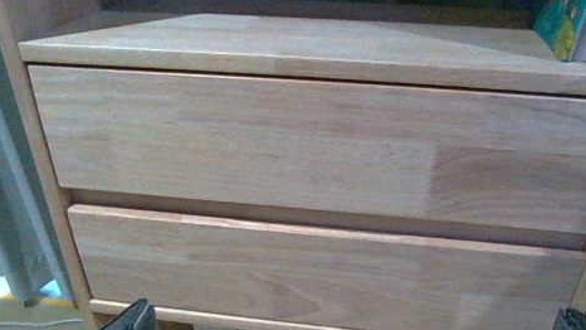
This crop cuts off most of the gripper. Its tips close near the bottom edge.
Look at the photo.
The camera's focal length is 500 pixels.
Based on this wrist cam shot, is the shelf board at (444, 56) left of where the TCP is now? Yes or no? No
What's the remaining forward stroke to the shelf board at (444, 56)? 369 millimetres ahead.
